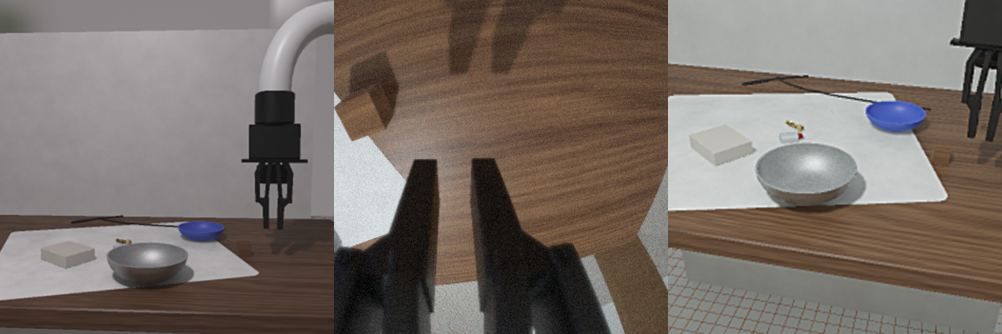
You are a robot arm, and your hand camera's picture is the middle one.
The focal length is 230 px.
1. the depth at point (371, 40)? In centimetres, please. No need to be exact.
Point (371, 40) sits about 10 cm away.
2. the depth at point (469, 214)? In centimetres, please. No need to be exact.
Point (469, 214) sits about 19 cm away.
3. the depth at point (649, 296)? In centimetres, please. No need to be exact.
Point (649, 296) sits about 151 cm away.
4. the depth at the block @ (364, 112)? In centimetres, please. No need to be exact.
The block @ (364, 112) sits about 10 cm away.
5. the depth at point (652, 129)? In centimetres, please. No need to be exact.
Point (652, 129) sits about 18 cm away.
